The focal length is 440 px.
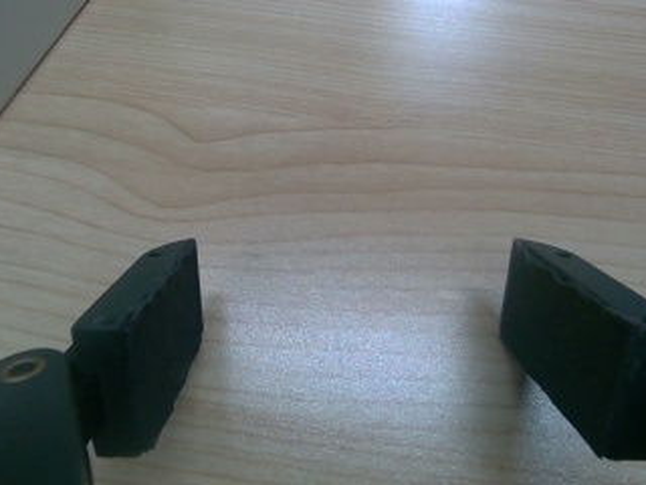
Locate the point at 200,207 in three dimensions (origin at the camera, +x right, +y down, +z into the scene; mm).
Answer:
(-35, -10, 124)

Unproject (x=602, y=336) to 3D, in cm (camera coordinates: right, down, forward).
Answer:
(4.3, 1.4, 6.8)

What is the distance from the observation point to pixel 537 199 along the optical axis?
5.04 inches

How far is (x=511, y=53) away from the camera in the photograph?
0.157 meters

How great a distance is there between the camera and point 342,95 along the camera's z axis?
0.146m

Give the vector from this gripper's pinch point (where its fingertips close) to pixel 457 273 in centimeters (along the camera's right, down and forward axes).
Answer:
(2.9, 0.2, 0.4)

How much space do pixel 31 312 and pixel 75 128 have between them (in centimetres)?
6.2

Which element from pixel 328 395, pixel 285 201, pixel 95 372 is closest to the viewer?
pixel 95 372

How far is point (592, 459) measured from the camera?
0.317 feet

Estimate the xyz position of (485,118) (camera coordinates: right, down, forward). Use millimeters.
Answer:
(52, -40, 142)

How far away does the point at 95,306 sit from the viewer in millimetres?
66

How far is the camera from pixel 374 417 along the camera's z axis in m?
0.099

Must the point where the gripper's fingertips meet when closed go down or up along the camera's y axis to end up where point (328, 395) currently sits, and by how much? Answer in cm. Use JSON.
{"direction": "down", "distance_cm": 2.9}

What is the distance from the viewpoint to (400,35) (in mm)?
161

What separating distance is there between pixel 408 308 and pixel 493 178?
50 mm

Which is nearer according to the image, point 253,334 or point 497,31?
point 253,334

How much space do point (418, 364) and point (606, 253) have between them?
6.2cm

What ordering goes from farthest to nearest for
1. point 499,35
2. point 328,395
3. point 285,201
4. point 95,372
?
point 499,35 → point 285,201 → point 328,395 → point 95,372

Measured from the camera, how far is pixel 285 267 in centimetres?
11.6

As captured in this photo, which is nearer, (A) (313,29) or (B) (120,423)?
(B) (120,423)

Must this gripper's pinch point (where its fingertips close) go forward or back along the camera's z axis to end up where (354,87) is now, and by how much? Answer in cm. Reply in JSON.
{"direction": "forward", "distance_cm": 3.5}

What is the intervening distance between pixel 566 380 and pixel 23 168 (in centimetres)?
15.0

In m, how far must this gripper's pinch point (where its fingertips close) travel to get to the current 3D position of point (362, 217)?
0.018

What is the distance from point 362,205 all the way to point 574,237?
59mm

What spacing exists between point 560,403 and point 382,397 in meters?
0.038

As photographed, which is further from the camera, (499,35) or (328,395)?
(499,35)

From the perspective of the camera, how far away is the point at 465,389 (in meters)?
0.103
